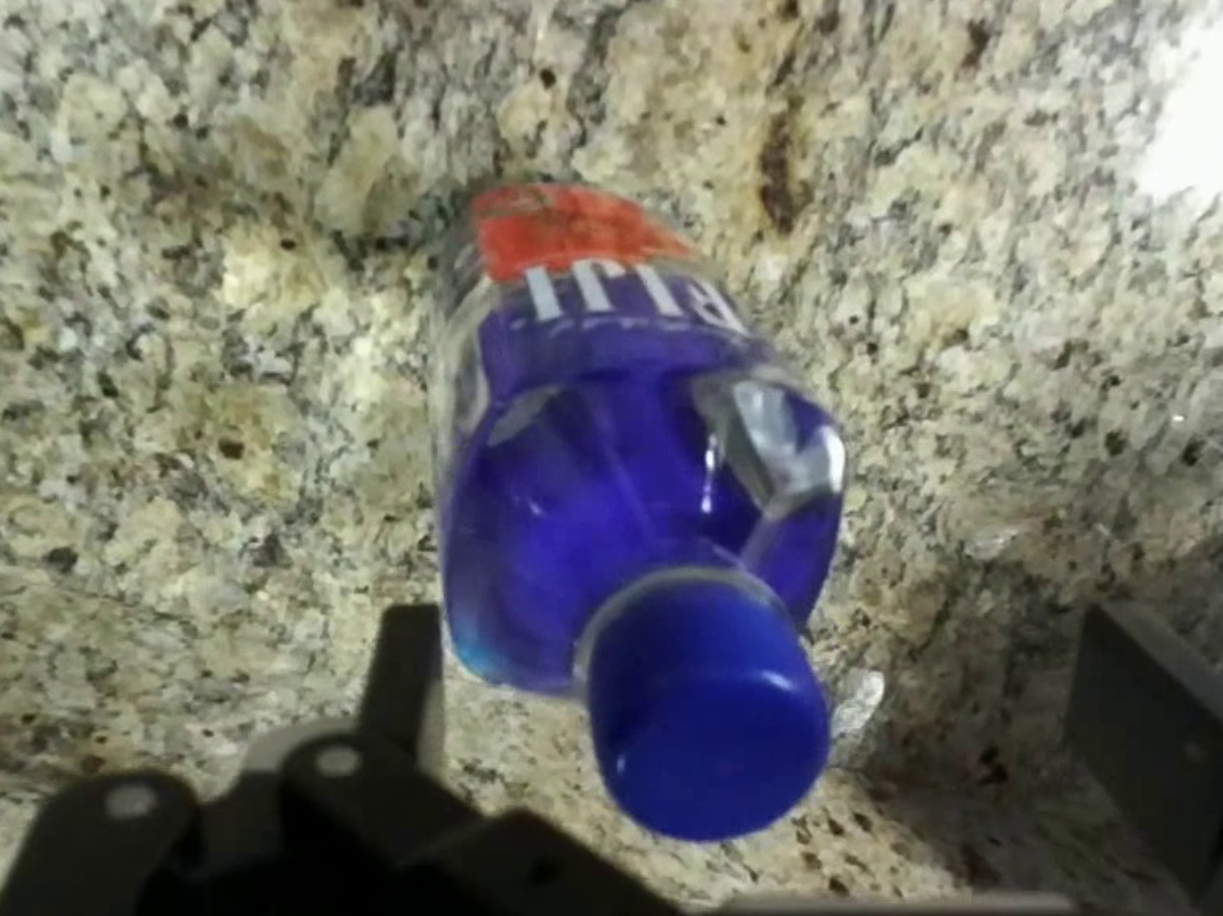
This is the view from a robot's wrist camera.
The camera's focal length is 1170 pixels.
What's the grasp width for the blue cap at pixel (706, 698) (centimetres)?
Maybe 2.9cm.
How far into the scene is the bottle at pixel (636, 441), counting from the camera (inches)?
I'd say 6.8in.
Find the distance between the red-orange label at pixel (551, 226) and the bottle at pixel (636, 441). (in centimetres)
8.3cm
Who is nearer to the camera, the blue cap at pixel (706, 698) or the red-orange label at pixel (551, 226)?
That's the blue cap.
